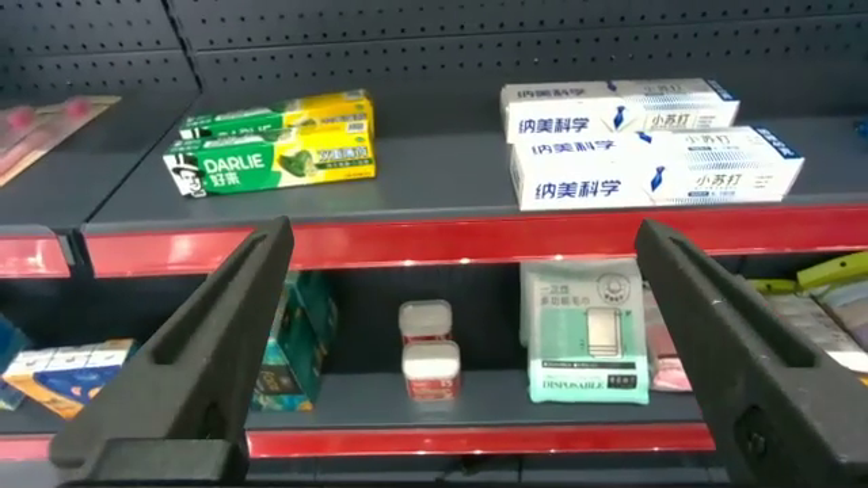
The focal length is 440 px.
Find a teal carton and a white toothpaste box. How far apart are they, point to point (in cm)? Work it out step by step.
Teal carton: pixel (583, 293), depth ≈ 67.4 cm
White toothpaste box: pixel (583, 107), depth ≈ 43.2 cm
Gap in the image plane ≈ 22.0 cm
Depth gap = 67.4 - 43.2 = 24.2 cm
Straight-line distance = √(gap in the image plane² + depth gap²) = √(22.0² + 24.2²) = 32.7 cm
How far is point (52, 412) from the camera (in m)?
0.670
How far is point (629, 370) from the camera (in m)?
0.653
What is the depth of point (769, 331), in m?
0.083
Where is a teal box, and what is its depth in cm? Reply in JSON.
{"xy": [288, 380], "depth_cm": 60.7}
